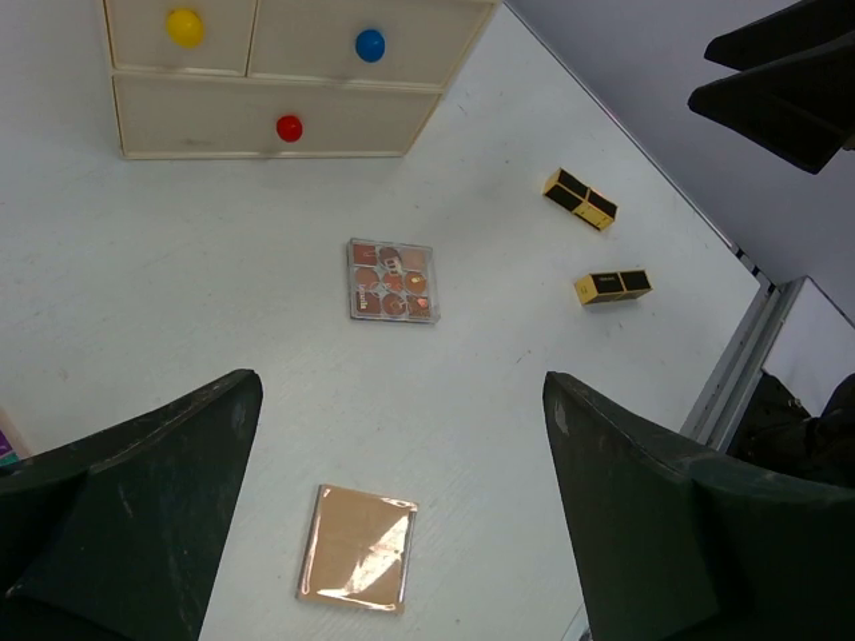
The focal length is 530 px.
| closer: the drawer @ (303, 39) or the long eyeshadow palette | the drawer |
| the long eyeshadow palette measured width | 70 millimeters |
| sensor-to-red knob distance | 382 millimeters |
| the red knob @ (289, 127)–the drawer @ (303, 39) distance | 72 millimeters |
